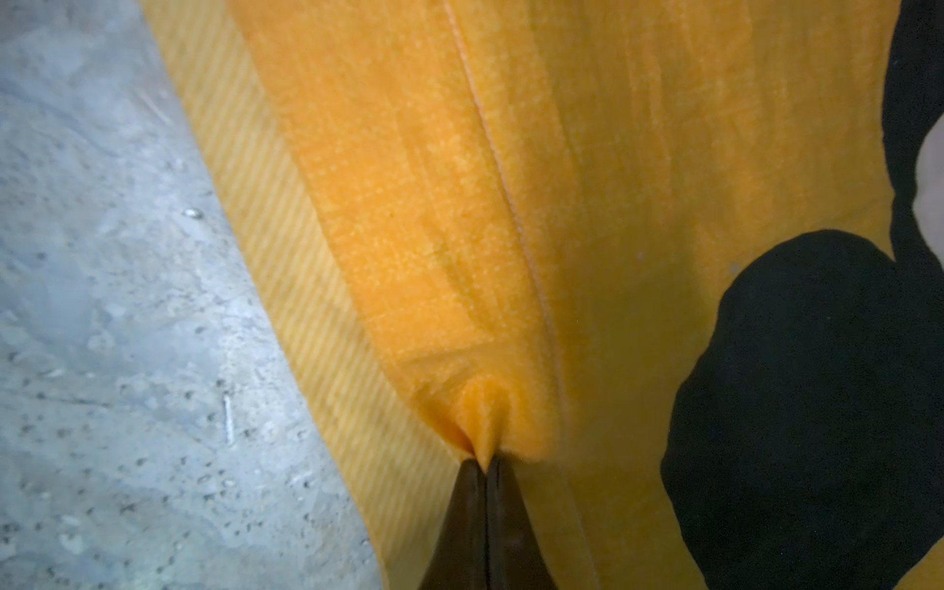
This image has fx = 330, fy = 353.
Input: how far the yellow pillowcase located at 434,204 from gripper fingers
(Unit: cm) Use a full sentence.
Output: Measured from the fingertips, the yellow pillowcase located at 434,204 is 7.3 centimetres away.
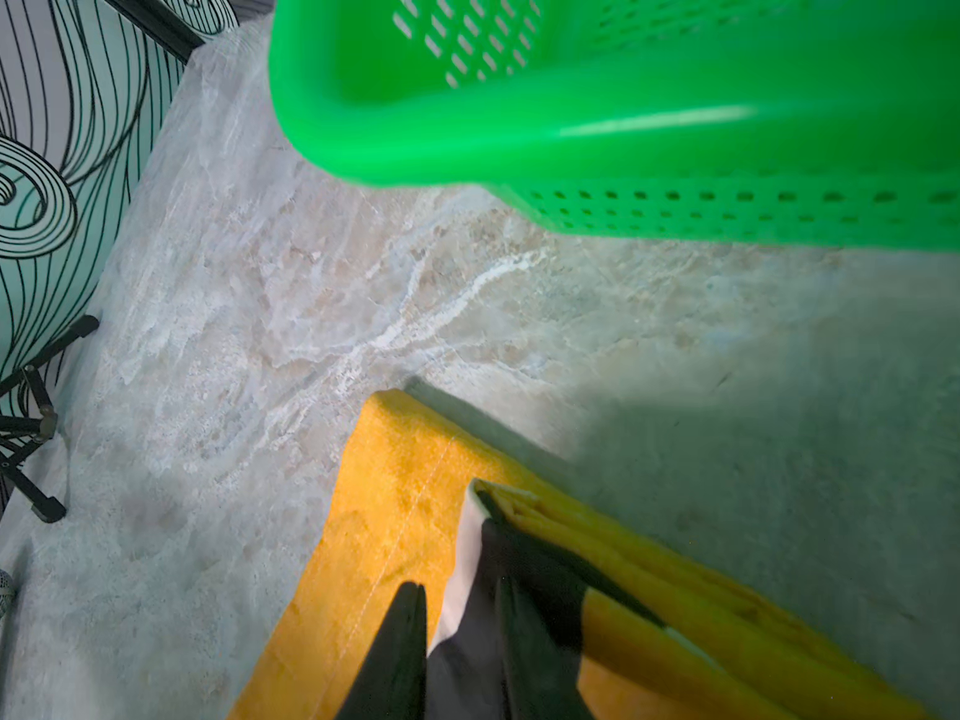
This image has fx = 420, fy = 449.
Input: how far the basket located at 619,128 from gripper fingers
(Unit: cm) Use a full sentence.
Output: Measured from the fingertips, the basket located at 619,128 is 9.3 centimetres away.
